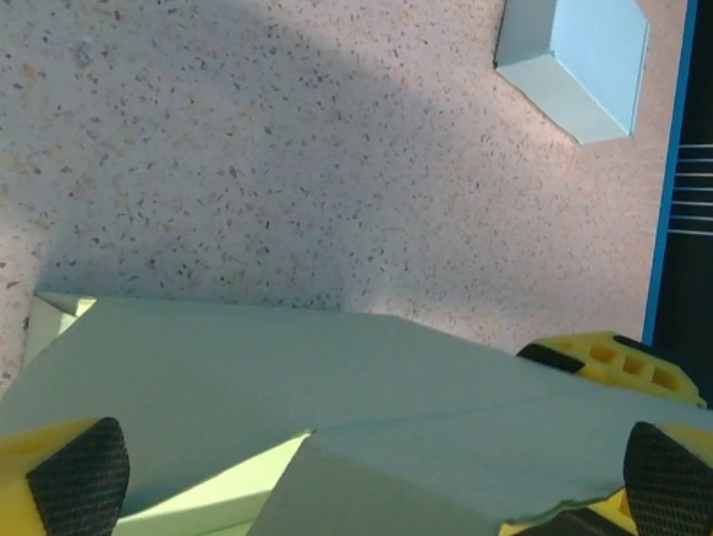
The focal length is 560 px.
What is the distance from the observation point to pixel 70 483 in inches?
3.16

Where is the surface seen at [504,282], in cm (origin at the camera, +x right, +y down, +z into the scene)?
(10.9, 1.0, 41.4)

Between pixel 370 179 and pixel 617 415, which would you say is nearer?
pixel 617 415

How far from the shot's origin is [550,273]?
466 mm

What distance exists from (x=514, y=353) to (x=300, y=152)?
25.6cm

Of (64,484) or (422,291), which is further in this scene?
(422,291)

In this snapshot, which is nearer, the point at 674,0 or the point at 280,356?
the point at 280,356

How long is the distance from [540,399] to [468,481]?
0.076 meters

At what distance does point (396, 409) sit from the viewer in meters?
0.133

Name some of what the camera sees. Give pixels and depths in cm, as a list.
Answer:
- finished light blue box [575, 29]: 36.0 cm

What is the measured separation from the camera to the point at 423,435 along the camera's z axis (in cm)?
11.8

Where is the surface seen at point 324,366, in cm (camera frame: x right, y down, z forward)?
(-0.9, 2.8, 16.2)

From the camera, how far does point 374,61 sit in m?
0.292

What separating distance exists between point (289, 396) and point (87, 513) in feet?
0.169

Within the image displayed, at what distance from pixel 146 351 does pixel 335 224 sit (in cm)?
15.1

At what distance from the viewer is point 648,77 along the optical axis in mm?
582

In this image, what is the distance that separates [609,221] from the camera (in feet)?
1.791

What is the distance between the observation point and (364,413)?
4.94 inches
